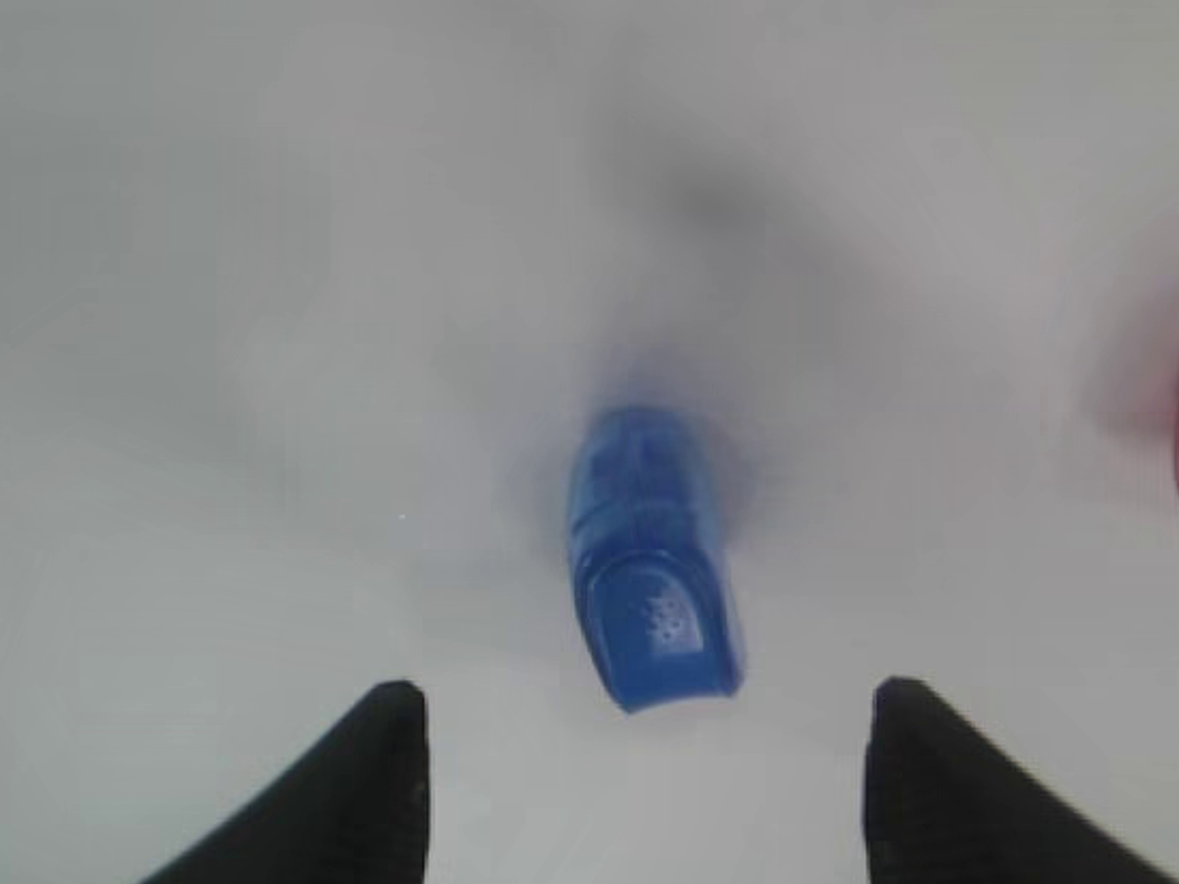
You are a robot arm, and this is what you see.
1. Need depth of the bottle at pixel (650,584) from the camera.
12.6 cm
2. What would a ruler say the bottle at pixel (650,584) is, lengthwise?
4.1 cm
3. Planning a pinch grasp on the bottle at pixel (650,584): how wide is it?
1.9 cm
